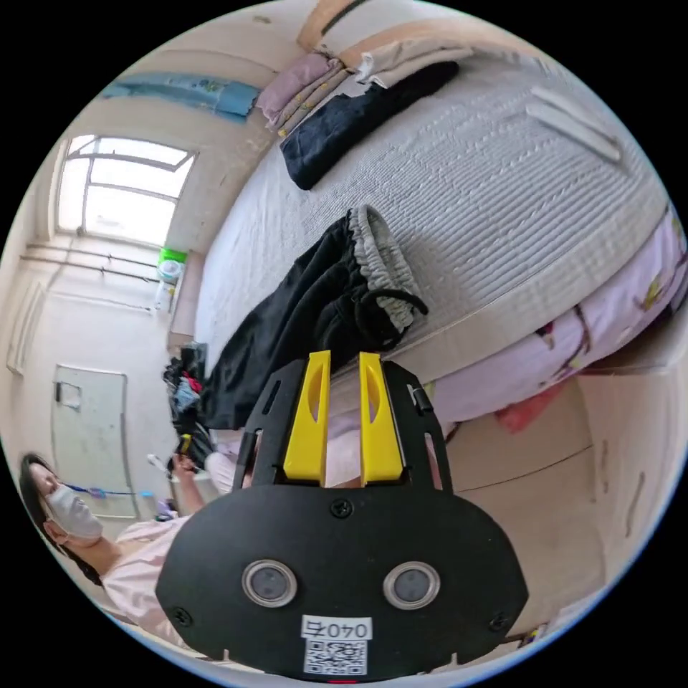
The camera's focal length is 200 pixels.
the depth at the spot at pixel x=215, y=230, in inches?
About 83.5 in

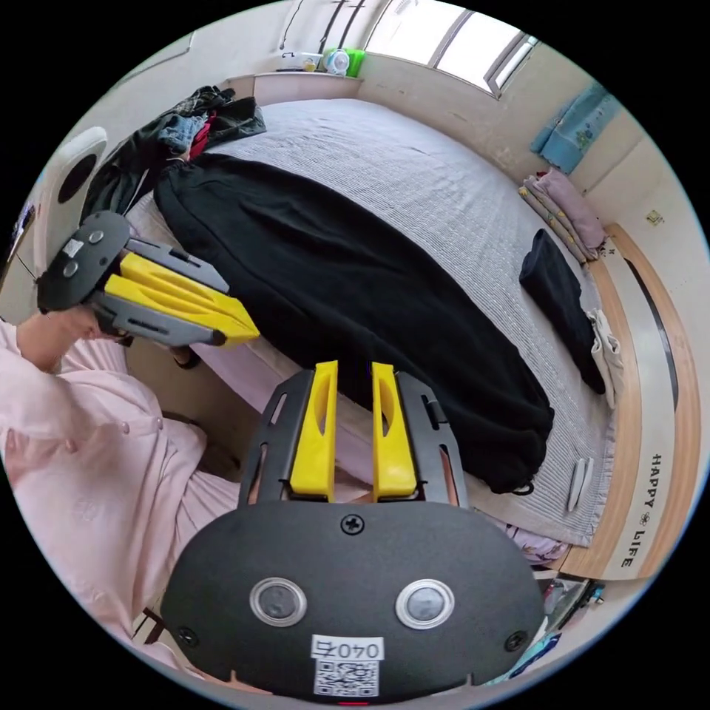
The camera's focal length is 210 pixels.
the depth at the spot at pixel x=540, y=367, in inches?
About 17.9 in

